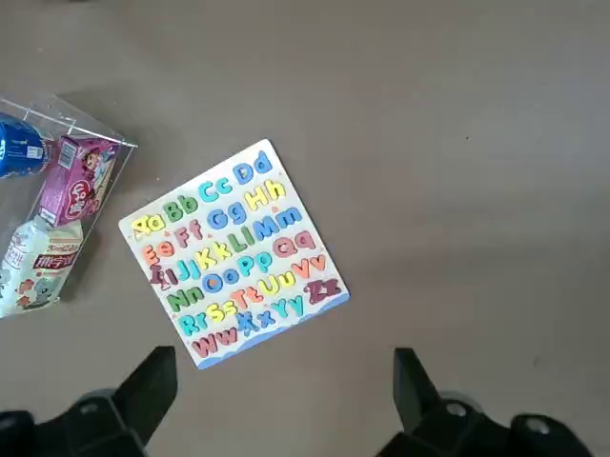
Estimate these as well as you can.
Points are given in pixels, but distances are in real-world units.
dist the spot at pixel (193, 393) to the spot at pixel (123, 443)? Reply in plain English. 0.657m or so.
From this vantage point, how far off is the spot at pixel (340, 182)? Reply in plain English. Depth: 0.605m.
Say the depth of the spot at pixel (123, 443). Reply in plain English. Maybe 0.077m.
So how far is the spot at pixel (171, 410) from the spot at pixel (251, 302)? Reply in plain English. Roughly 0.259m.
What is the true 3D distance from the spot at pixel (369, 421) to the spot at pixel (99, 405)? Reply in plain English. Somewhere around 0.647m.
